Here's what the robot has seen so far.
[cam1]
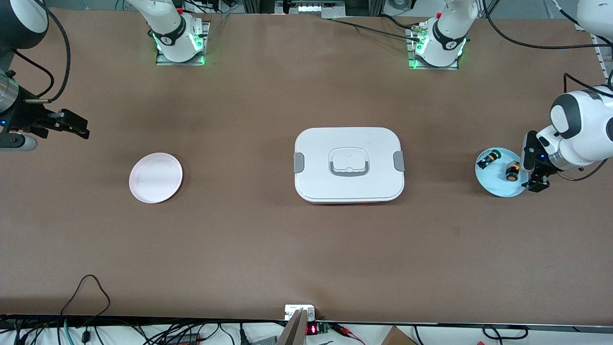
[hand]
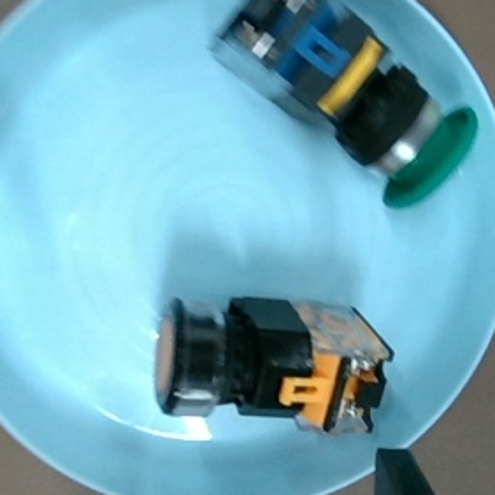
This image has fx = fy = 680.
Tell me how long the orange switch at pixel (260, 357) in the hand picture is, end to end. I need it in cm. approximately 7.1 cm
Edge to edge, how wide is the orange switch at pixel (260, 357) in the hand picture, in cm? approximately 3.7 cm
